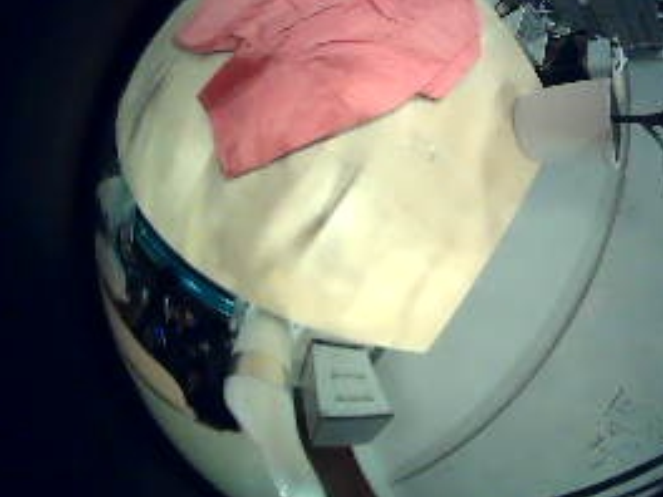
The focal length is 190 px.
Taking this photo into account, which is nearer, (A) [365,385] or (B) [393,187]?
(B) [393,187]

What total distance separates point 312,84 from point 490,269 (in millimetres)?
946

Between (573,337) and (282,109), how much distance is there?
0.954 metres

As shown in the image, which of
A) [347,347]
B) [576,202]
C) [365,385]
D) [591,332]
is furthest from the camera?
[347,347]

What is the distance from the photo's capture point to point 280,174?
26.0 cm

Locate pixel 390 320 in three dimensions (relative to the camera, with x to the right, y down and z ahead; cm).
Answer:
(10.2, 14.1, 35.1)

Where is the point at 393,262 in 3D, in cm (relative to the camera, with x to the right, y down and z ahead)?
(9.9, 2.4, 30.7)

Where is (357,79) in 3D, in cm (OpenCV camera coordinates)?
(0.8, -22.7, 20.6)

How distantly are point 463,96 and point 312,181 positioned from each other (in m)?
0.289

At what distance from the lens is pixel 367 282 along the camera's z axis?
31.9cm

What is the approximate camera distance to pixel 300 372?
1.413 m

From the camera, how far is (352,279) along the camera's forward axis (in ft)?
1.037

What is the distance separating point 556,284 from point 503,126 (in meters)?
0.642

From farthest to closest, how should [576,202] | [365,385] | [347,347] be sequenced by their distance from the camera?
[347,347] → [365,385] → [576,202]

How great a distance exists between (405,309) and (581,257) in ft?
2.337

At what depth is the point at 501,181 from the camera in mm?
252

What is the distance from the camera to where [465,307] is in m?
0.736

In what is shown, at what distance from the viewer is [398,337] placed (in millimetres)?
371

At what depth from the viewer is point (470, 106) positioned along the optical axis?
0.206 m

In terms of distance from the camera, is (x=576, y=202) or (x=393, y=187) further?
(x=576, y=202)

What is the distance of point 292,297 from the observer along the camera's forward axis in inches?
12.71

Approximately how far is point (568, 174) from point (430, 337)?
0.976 metres

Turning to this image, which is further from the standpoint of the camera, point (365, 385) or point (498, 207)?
point (365, 385)
